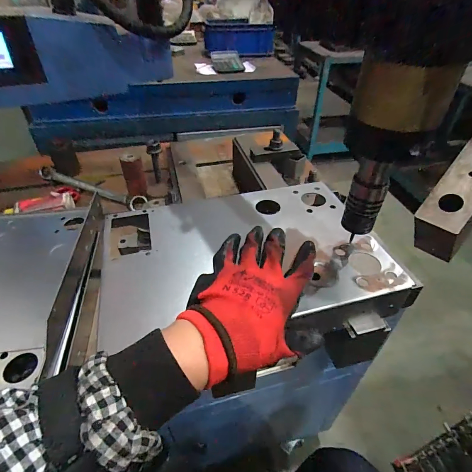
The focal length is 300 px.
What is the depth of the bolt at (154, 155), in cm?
54.2
